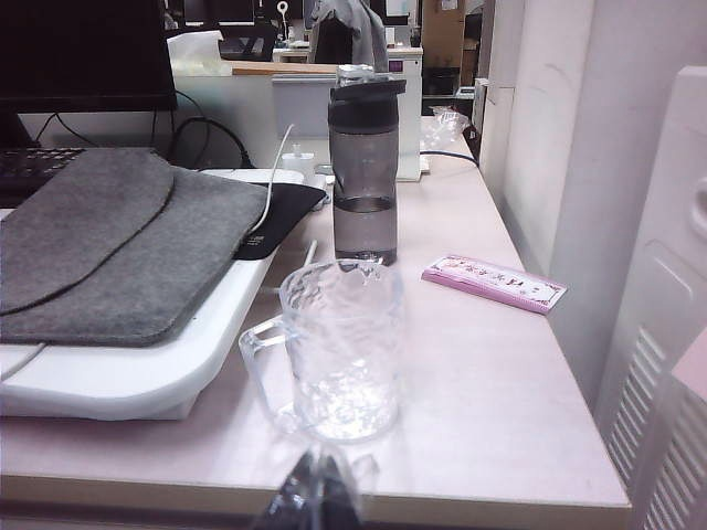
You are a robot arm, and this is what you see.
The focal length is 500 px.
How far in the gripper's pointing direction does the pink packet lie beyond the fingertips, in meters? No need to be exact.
0.36 metres
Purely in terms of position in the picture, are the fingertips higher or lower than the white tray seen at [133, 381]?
Lower
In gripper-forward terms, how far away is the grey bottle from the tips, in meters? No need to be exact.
0.42 metres
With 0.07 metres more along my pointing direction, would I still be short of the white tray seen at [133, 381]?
Yes
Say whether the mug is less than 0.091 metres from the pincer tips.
No
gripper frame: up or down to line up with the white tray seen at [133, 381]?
Down
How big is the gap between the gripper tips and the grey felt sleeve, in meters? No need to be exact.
0.40 metres
